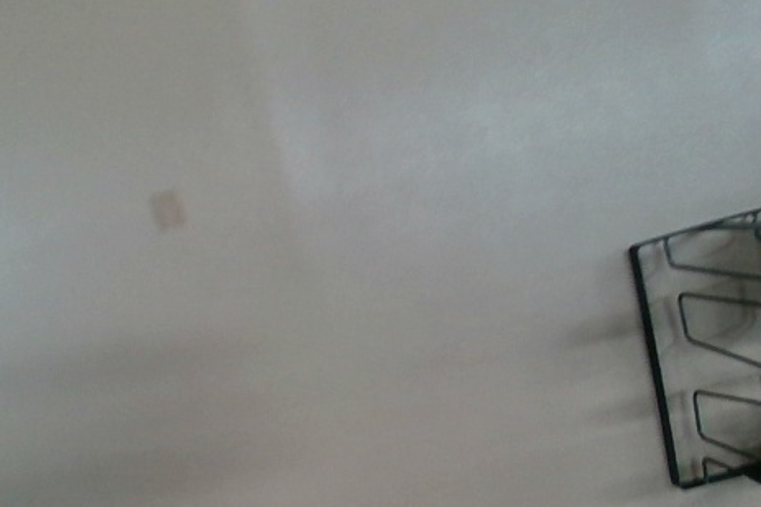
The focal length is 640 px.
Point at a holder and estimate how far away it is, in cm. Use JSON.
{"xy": [719, 361], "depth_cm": 55.9}
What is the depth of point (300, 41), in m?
0.503
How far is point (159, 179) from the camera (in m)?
0.518
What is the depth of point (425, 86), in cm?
51.2
